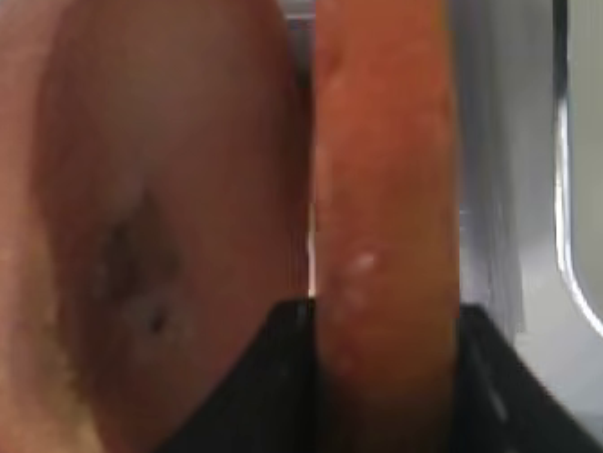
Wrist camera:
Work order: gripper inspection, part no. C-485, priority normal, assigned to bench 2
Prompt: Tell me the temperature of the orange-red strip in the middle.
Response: The photo can't show how warm or cold the strip is.

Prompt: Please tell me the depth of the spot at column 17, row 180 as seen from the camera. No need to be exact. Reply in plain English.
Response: The depth of the spot at column 17, row 180 is 4 inches.

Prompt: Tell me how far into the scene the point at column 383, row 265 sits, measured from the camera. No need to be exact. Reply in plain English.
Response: The point at column 383, row 265 sits 4 inches from the camera.

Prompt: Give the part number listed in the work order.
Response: C-485

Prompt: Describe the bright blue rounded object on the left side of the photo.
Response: The rounded object on the left is not blue; it is a pinkish, brownish red.

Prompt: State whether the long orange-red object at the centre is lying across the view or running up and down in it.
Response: Running up and down

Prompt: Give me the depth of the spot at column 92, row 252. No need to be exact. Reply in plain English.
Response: The distance from the camera to the spot at column 92, row 252 is 4 inches.

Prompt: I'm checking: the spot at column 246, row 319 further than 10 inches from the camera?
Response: No

